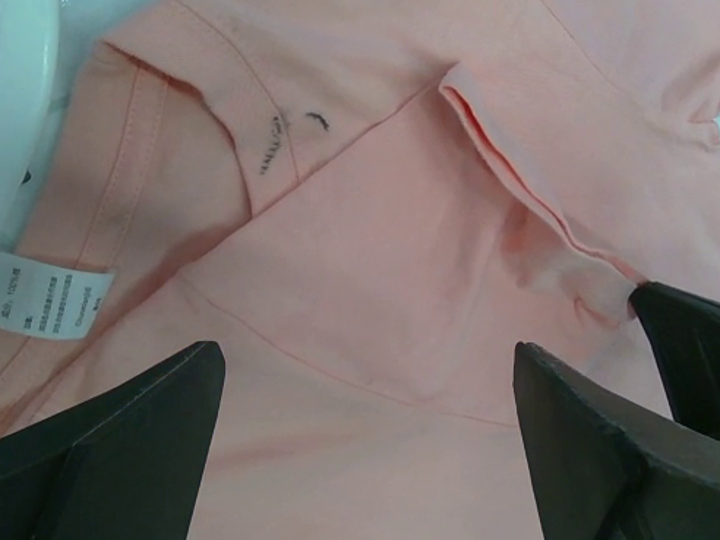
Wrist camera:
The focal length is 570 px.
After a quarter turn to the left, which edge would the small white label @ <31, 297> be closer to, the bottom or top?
bottom
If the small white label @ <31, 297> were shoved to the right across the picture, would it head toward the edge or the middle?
the middle
